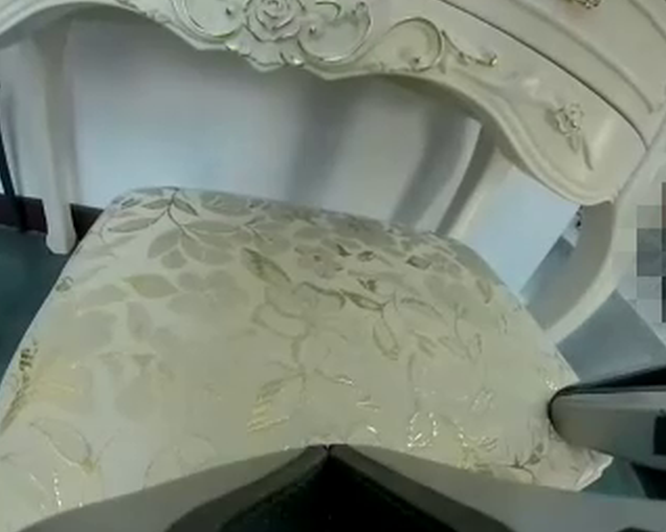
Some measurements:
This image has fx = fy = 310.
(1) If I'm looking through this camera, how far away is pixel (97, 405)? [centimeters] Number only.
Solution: 9.7
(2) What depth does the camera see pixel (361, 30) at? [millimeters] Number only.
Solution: 202
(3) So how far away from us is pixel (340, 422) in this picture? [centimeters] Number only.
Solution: 11.9
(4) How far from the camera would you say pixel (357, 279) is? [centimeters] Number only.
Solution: 16.7
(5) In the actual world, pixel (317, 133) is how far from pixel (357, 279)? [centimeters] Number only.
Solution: 56.9
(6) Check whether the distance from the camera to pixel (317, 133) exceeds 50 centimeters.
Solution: yep
